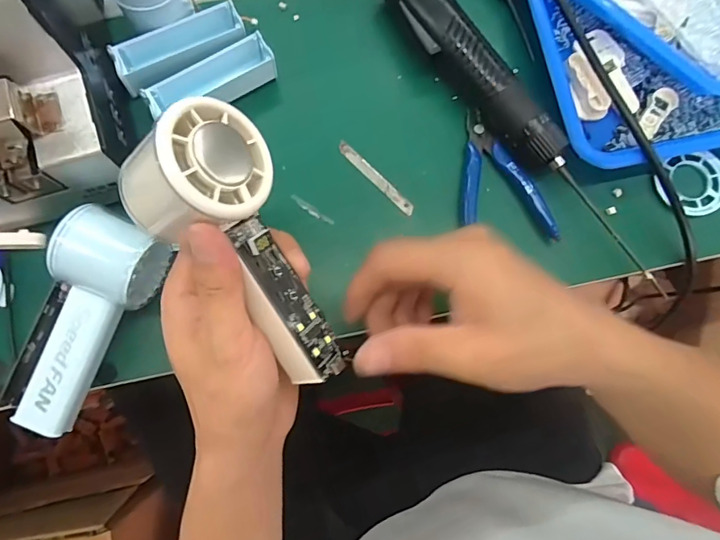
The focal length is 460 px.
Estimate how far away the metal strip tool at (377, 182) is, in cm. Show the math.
Edge pixels: (339, 143), (412, 213)
Real size parallel to the image plane ≈ 8.0 cm
Size in the image = √((412 − 339)² + (213 − 143)²) = 101 px
Depth = focal length × real size ÷ size in the image = 460 × 8.0 ÷ 101 = 36.4 cm
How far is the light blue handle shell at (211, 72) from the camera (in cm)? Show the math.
Edge pixels: (151, 114), (272, 51)
Real size parallel to the image plane ≈ 10.6 cm
Size in the image = √((272 − 151)² + (114 − 51)²) = 136 px
Depth = focal length × real size ÷ size in the image = 460 × 10.6 ÷ 136 = 35.9 cm
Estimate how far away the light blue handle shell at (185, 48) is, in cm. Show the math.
Edge pixels: (117, 74), (243, 23)
Real size parallel to the image plane ≈ 10.5 cm
Size in the image = √((243 − 117)² + (74 − 23)²) = 136 px
Depth = focal length × real size ÷ size in the image = 460 × 10.5 ÷ 136 = 35.5 cm
